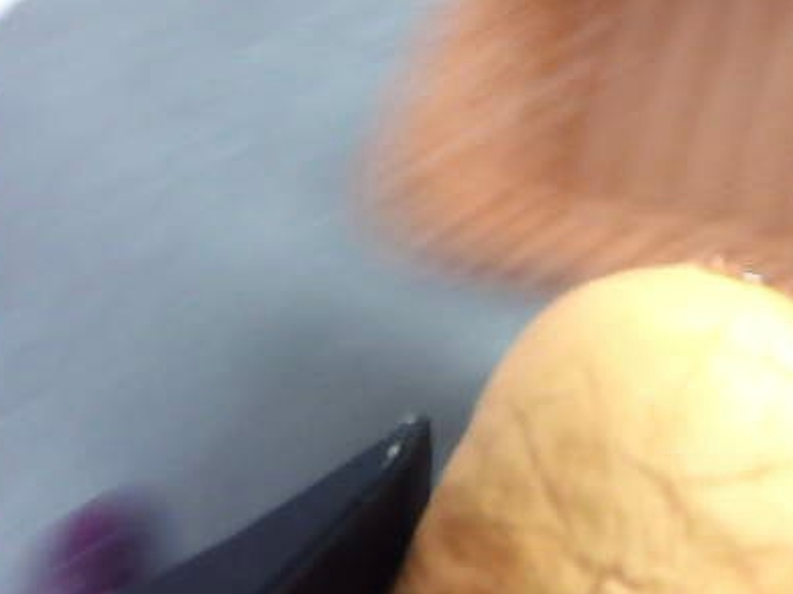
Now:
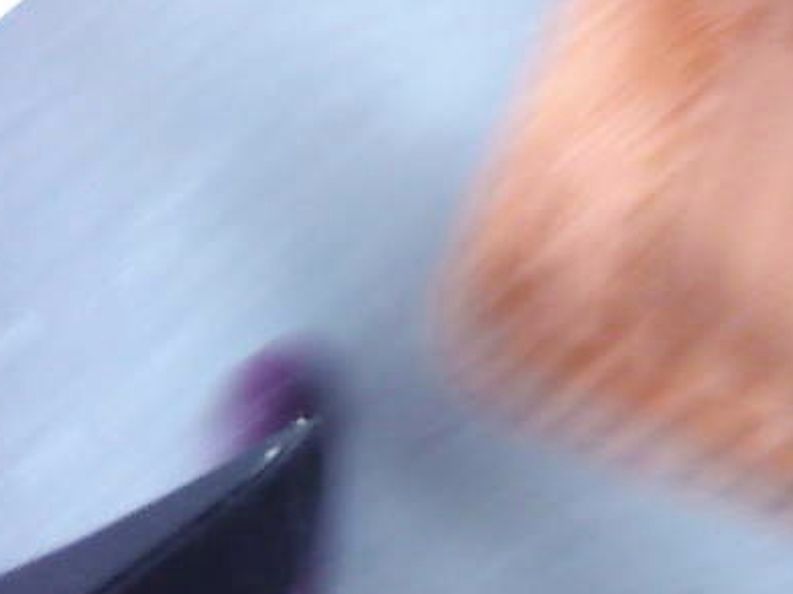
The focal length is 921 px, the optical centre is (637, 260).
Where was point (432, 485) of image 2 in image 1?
out of view
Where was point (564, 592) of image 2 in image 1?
out of view
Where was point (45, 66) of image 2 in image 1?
out of view
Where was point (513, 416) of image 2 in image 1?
hidden
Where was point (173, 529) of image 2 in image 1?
on the gripper
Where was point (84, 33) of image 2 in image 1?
out of view
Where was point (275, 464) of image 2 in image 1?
on the gripper
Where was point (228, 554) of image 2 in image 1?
on the gripper
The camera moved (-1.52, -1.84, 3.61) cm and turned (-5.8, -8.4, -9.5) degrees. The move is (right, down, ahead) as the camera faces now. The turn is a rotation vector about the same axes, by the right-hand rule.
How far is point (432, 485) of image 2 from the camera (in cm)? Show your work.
Match in image 1: out of view, so can't triangulate
Depth by eye ≈ 39.0 cm
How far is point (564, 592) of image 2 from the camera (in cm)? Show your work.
Match in image 1: out of view, so can't triangulate
Depth by eye ≈ 36.0 cm
